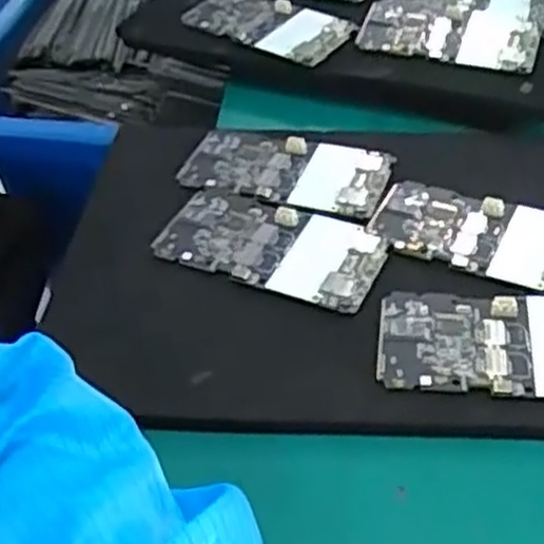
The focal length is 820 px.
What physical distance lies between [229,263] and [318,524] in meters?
0.16

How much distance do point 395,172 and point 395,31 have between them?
140mm

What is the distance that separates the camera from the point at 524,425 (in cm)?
39.2

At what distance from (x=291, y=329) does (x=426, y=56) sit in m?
0.27

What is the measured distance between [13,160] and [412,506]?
1.810ft

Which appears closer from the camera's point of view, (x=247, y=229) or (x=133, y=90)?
(x=247, y=229)

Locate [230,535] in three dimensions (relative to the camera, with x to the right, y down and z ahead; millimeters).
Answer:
(-14, 89, 277)

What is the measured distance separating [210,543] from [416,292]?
0.22 meters

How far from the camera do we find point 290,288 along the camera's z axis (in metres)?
0.46

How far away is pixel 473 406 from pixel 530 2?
1.293 ft

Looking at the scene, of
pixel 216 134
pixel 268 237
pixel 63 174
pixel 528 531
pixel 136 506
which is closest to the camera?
pixel 136 506

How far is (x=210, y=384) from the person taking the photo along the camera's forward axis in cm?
41.9

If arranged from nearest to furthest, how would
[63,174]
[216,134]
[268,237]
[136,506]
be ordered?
[136,506]
[268,237]
[216,134]
[63,174]

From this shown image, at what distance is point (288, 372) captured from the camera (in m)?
0.42

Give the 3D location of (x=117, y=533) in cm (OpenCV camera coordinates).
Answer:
(-5.1, 8.7, 27.5)

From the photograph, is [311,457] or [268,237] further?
[268,237]

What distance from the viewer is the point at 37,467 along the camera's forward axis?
0.985 ft

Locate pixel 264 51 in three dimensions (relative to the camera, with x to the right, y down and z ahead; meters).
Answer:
(-0.006, -0.169, 0.631)

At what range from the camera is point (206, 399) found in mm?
412

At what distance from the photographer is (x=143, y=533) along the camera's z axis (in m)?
0.27

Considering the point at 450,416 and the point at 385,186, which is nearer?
the point at 450,416

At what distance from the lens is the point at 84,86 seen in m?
0.83

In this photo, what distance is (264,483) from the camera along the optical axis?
39.6 centimetres
